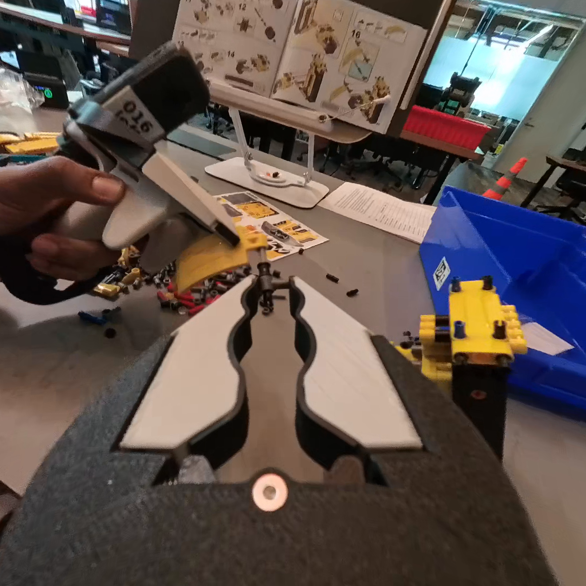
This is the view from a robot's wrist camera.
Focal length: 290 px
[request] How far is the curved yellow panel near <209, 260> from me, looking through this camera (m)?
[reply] approximately 0.162 metres
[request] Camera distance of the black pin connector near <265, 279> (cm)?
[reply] approximately 15.1 centimetres
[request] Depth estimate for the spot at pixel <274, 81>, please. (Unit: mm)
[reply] approximately 454 millimetres
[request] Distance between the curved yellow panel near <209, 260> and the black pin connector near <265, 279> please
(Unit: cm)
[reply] approximately 3.6 centimetres
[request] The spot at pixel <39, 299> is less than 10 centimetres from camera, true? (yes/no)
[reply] no
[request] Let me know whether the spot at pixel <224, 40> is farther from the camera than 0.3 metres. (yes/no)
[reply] yes
